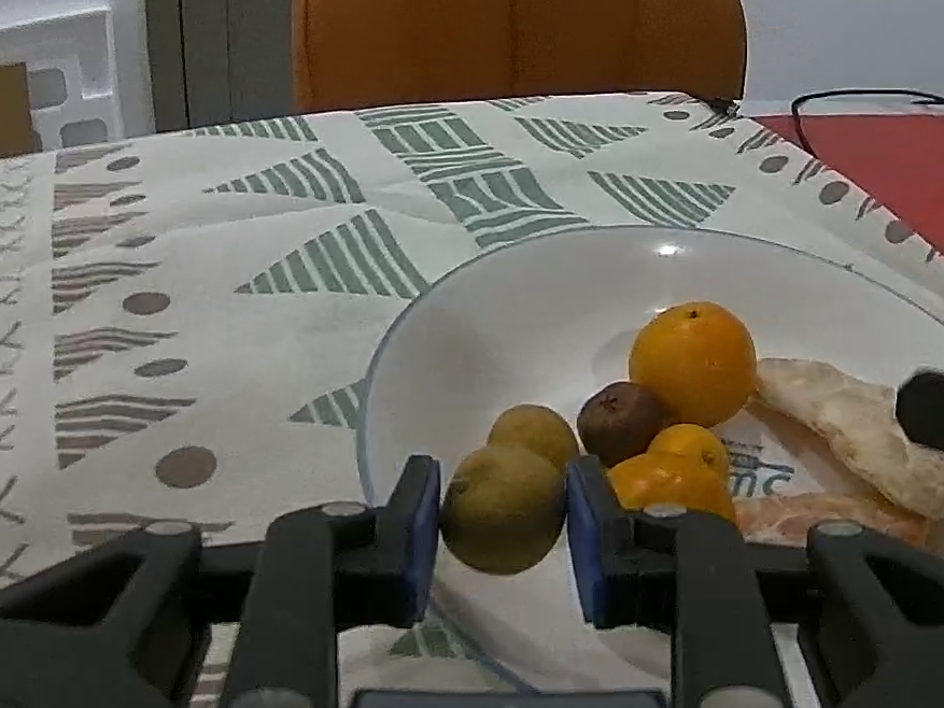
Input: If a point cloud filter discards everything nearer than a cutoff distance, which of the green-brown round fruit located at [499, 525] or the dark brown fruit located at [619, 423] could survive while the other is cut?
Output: The dark brown fruit.
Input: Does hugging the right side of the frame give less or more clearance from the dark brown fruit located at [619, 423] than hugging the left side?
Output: Less.
